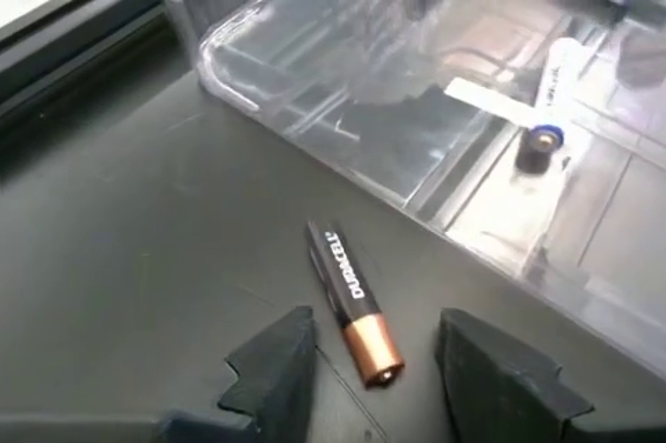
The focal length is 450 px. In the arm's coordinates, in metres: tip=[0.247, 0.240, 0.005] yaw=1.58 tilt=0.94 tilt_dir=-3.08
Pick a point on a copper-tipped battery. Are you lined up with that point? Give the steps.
Copper-tipped battery: pixel (354, 307)
Spot straight below the gripper: (378, 330)
Error right in the image ≈ -0.005 m
Error up in the image ≈ 0.003 m
Image right, in the arm's axes = (cos(yaw), sin(yaw)) = (cos(1.58), sin(1.58)) = (-0.009, 1.000)
Image up, in the arm's axes = (-sin(yaw), cos(yaw)) = (-1.000, -0.009)
Move = error right × image right + error up × image up = -0.005 × (-0.009, 1.000) + 0.003 × (-1.000, -0.009) = (-0.003, -0.005) m
Target = tip + move = (0.247, 0.240) + (-0.003, -0.005) = (0.244, 0.235) m
Distance to move = √((-0.003)² + (-0.005)²) = 0.006 m
Lined up (within 0.02 m)? 0.006 < 0.02, so yes
